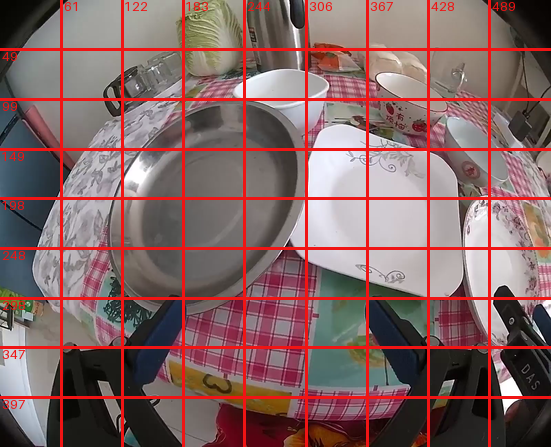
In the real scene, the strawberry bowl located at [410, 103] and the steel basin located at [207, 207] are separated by 272 millimeters, point to point.
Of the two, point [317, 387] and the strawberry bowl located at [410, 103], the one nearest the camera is point [317, 387].
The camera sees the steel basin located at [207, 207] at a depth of 209 millimeters.
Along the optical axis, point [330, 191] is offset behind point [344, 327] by 49 millimeters.
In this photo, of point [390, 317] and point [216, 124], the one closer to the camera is point [390, 317].
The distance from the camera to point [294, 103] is 188 millimeters.
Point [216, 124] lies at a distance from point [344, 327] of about 253 millimeters.
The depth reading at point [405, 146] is 194 millimeters.
